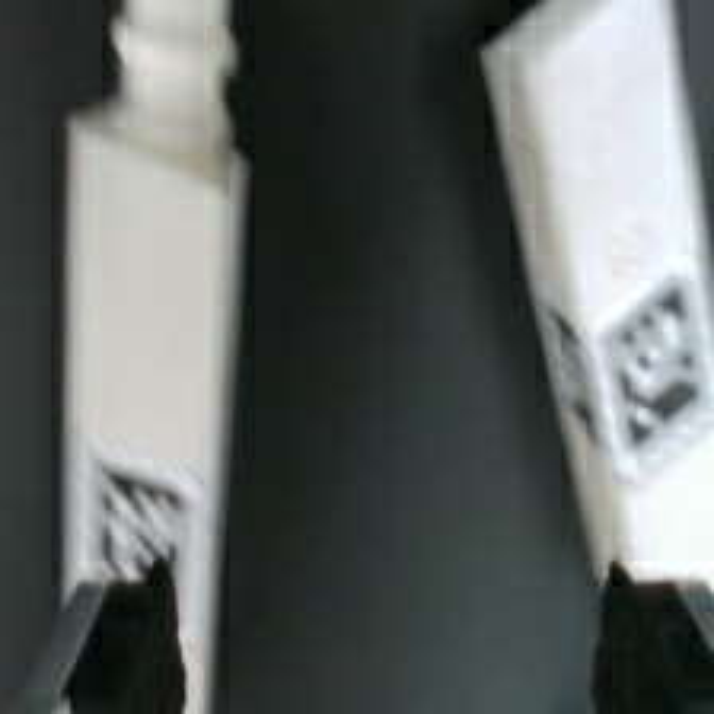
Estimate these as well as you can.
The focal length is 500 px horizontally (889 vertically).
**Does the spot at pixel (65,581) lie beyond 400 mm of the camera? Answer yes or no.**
no

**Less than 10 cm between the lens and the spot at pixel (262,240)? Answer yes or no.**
no

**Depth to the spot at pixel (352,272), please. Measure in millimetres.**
The depth is 145 mm.

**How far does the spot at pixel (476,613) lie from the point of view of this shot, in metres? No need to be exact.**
I'd estimate 0.17 m.

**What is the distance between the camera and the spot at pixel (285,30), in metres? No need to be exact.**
Roughly 0.13 m.

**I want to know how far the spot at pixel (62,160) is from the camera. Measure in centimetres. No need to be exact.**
Close to 13 cm.

